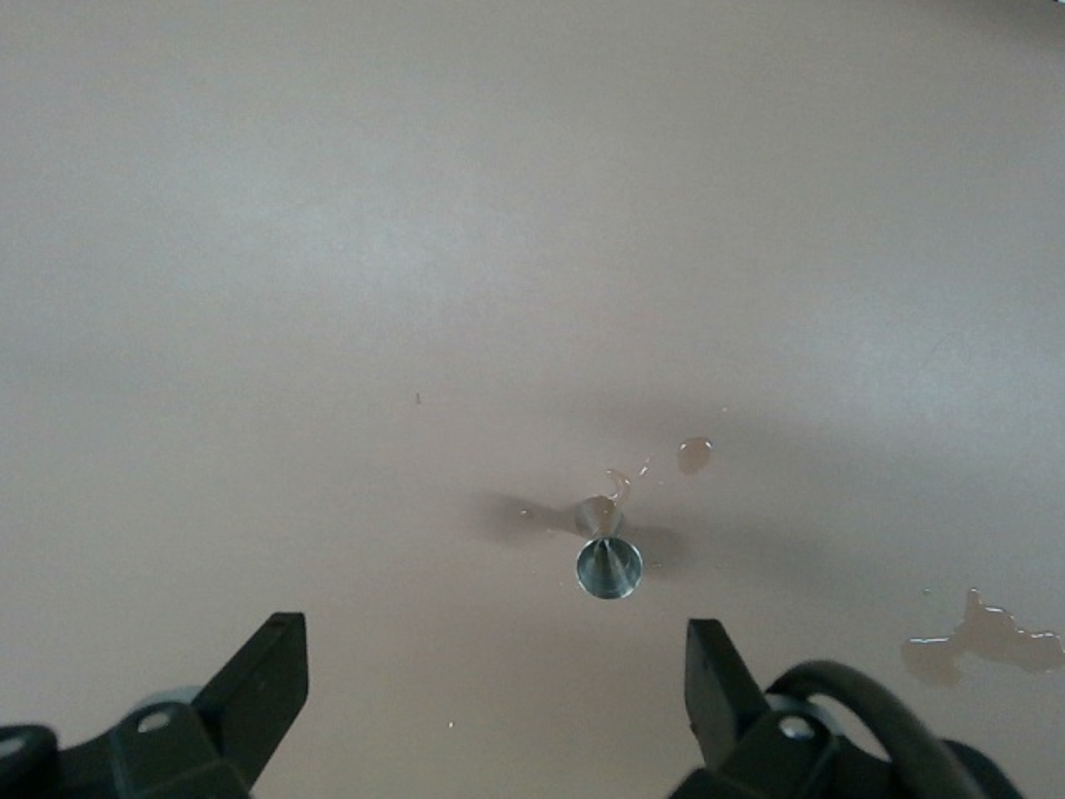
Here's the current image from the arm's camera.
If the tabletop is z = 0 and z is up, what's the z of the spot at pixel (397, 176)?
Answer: 0 mm.
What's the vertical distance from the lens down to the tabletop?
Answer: 562 mm.
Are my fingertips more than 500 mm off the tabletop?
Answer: No.
